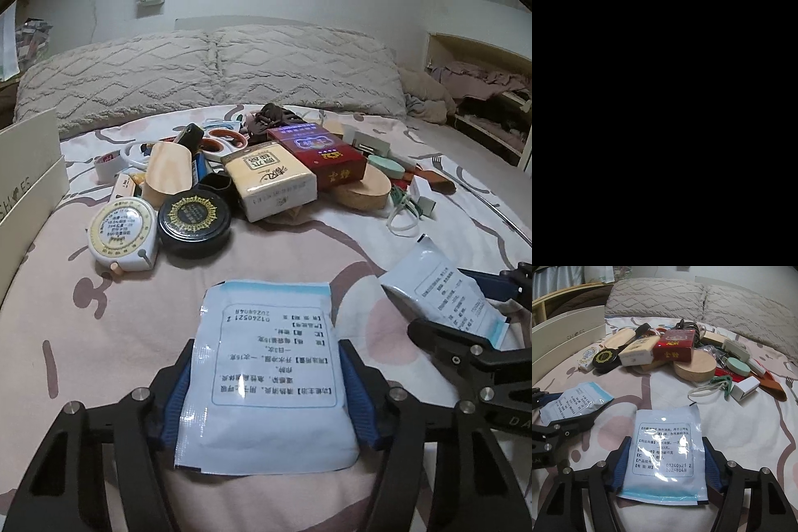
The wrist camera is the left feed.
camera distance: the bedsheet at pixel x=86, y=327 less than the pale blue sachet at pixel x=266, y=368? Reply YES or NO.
NO.

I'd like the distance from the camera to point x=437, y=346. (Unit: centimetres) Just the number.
10.2

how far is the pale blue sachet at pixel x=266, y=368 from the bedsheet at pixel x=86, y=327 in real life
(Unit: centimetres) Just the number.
10.5

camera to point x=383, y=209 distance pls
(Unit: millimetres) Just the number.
208

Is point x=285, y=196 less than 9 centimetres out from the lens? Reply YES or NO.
NO.

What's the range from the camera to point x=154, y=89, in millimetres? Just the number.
490

